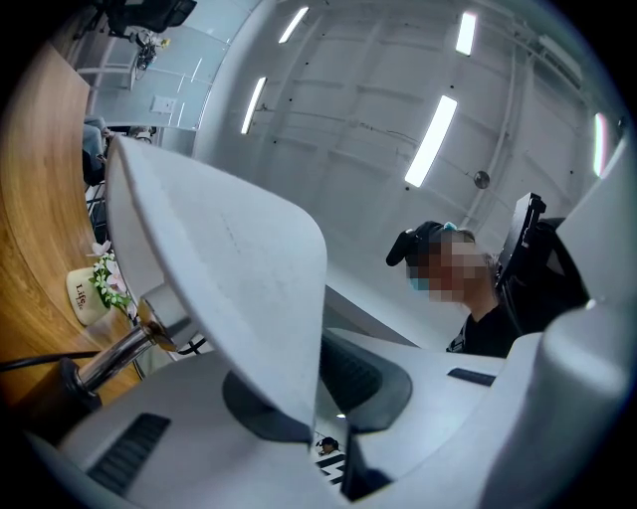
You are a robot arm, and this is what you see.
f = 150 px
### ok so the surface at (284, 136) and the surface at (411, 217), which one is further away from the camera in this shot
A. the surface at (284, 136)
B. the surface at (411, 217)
A

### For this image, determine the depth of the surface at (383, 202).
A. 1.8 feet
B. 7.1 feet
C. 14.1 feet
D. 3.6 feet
B

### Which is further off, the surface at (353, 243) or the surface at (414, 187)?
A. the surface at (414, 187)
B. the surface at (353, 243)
B

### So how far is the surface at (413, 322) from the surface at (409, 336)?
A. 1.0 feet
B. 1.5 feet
A

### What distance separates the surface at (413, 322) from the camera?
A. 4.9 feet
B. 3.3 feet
A

